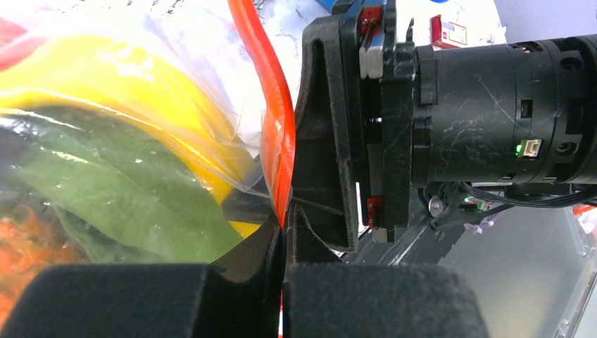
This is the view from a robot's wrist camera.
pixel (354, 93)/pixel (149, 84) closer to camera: Pixel (354, 93)
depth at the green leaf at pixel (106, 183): 9.1in
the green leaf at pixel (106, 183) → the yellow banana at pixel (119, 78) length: 3.2in
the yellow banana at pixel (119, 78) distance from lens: 9.1in
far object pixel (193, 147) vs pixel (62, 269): Pixel (193, 147)
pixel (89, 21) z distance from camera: 8.9in
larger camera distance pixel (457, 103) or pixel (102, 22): Pixel (102, 22)
